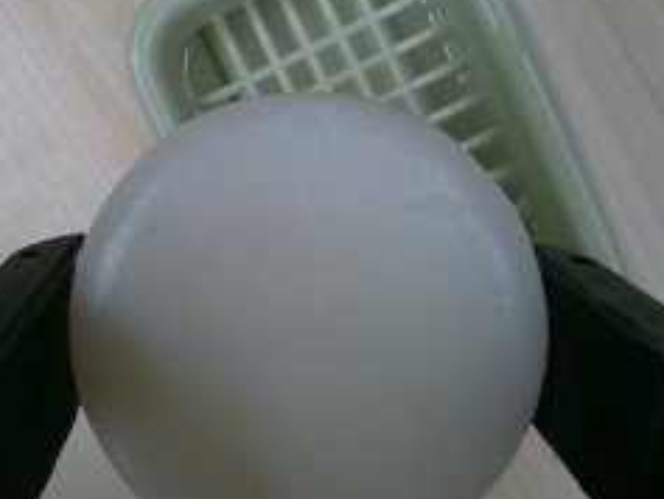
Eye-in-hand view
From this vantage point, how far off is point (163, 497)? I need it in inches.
About 3.2 inches
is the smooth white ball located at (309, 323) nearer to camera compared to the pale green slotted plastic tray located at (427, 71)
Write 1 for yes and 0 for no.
1
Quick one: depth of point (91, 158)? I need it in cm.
About 16.7 centimetres
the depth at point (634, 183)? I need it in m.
About 0.178 metres
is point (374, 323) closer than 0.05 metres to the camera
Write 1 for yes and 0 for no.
0
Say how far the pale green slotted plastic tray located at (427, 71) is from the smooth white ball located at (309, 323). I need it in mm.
About 99 millimetres
